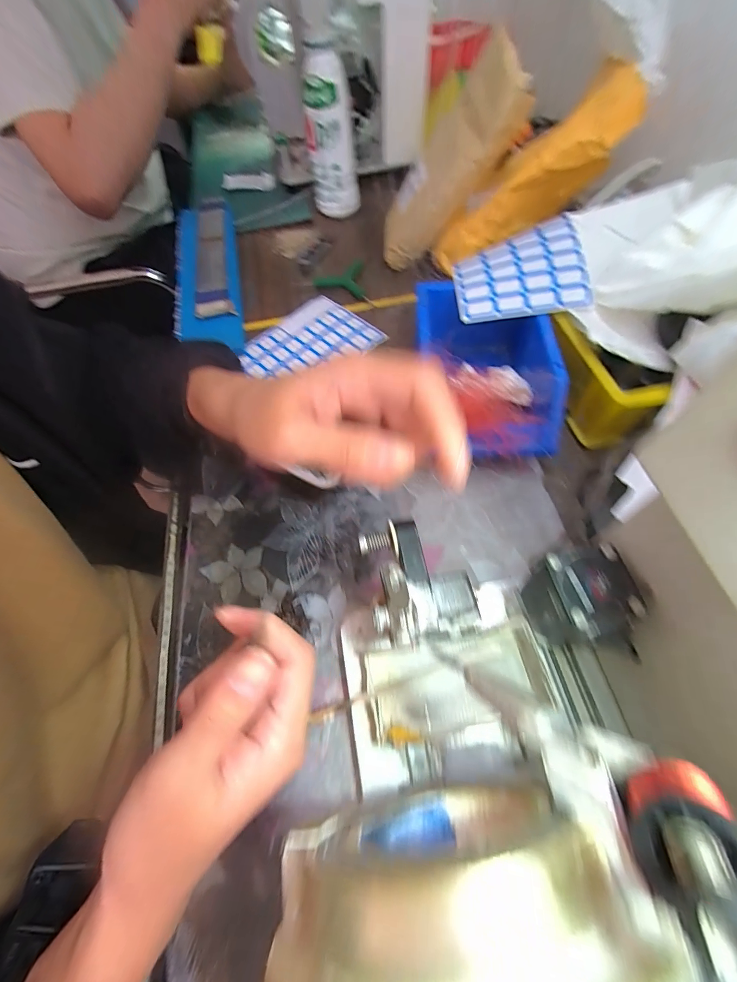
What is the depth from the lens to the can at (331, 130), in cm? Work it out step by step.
Edge pixels: (321, 40), (339, 219)
Physical size across the view ≈ 25.9 cm
Apparent size = sqrt((339 - 321)^2 + (219 - 40)^2) = 180 px
Focal length ≈ 380 px
Distance from the camera = focal length * physical size / apparent size = 380 * 25.9 / 180 = 54.7 cm
